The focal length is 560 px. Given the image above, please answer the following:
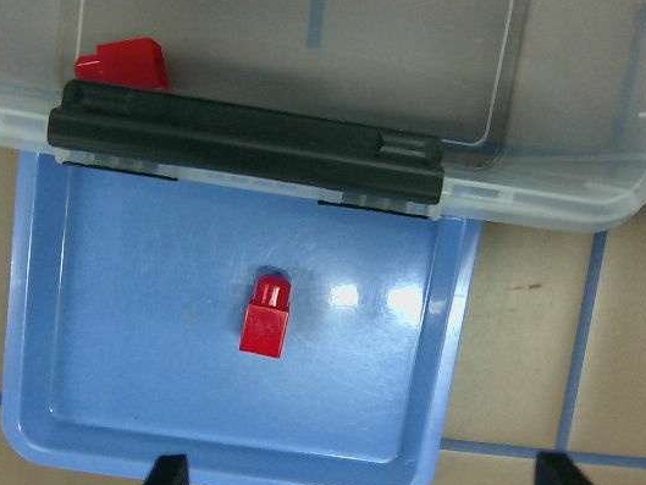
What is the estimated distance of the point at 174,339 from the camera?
441 mm

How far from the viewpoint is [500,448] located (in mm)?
460

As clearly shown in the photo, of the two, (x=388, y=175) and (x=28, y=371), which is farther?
(x=28, y=371)

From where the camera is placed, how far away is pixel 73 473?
0.455 meters

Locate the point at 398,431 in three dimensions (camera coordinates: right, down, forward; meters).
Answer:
(0.061, 0.153, 0.453)

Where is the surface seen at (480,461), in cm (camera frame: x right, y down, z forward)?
(12.9, 18.0, 46.0)

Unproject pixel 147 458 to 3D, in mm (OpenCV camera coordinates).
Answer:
(-136, 167, 432)

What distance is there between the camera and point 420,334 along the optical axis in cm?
44.3

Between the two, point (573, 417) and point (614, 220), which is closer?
point (614, 220)

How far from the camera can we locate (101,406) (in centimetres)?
44.6

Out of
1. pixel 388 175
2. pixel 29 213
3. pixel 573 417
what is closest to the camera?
pixel 388 175

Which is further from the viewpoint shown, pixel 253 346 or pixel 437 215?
pixel 253 346

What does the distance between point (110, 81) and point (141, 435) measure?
0.886ft

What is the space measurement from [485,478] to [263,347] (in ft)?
0.722

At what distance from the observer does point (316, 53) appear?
413mm

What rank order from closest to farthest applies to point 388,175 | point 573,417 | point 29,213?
point 388,175 < point 29,213 < point 573,417

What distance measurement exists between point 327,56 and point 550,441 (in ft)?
1.158

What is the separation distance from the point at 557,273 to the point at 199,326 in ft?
0.929

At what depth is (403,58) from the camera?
0.415 meters

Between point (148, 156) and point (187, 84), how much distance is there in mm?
176

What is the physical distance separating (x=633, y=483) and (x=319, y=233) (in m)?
0.337

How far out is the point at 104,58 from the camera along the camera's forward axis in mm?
379

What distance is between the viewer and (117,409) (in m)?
0.447
